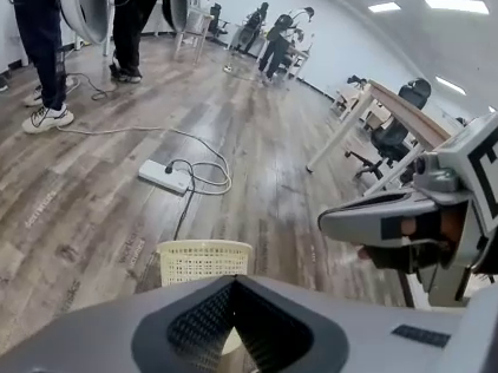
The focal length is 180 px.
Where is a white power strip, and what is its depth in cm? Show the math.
Location: (177, 182)
Edges: (140, 167), (190, 186)
Apparent size = √((190 − 140)² + (186 − 167)²) = 53 px
True size ≈ 23.6 cm
Distance = focal length × true size / apparent size = 180 × 23.6 / 53 = 80.2 cm
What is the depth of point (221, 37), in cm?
424.1
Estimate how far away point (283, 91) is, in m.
2.84
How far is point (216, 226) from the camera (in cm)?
70.9
